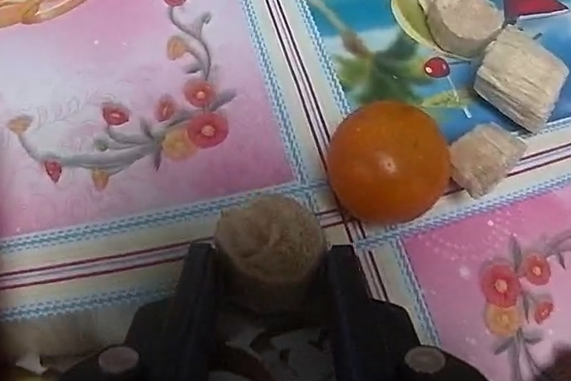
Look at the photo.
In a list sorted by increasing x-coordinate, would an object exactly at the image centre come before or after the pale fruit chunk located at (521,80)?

before

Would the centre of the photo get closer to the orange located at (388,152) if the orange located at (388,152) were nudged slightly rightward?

no

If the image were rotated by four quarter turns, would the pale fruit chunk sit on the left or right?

right

